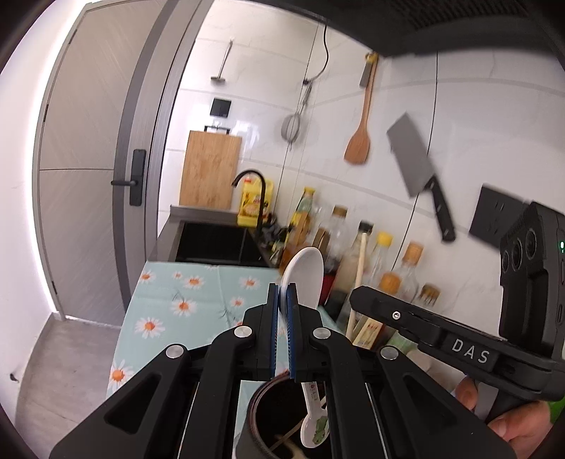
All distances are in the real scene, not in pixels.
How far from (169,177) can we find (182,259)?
0.471 metres

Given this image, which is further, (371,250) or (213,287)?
(213,287)

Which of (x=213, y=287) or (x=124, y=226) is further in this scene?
(x=124, y=226)

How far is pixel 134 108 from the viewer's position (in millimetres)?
718

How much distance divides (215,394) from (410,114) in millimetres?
545

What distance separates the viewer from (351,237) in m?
0.513

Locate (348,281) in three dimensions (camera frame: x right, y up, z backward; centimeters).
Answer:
(14.4, -10.0, -46.3)

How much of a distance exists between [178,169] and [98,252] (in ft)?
2.222

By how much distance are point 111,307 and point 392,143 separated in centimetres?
161.8

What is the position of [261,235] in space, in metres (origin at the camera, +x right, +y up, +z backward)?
(-0.099, 0.004, -0.949)

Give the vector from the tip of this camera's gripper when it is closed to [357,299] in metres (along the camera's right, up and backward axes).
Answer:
(0.052, -0.010, -0.014)

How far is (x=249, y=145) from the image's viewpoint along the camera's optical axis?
97.1 cm

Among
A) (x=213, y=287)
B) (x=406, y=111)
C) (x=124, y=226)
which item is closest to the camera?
(x=406, y=111)

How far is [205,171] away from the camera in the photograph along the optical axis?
929mm

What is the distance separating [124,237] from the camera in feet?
3.035

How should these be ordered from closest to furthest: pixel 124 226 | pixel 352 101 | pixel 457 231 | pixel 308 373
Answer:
pixel 308 373
pixel 457 231
pixel 352 101
pixel 124 226

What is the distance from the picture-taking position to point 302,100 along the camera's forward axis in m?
0.896

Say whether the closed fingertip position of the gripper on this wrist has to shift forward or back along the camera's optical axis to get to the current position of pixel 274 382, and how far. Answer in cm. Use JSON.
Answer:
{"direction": "forward", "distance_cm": 2.4}

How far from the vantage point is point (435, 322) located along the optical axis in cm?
8.4

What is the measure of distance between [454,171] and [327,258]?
13.70 inches

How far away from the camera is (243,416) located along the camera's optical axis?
226mm

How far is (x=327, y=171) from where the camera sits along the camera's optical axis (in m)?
0.692

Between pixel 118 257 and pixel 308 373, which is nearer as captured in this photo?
pixel 308 373

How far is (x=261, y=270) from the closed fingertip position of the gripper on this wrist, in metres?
0.542

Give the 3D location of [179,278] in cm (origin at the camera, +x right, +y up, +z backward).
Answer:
(-27.2, -10.9, -51.5)

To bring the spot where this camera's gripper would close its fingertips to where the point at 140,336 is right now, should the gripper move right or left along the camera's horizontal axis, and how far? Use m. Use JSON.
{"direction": "left", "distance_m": 0.261}

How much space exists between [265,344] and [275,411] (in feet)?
0.446
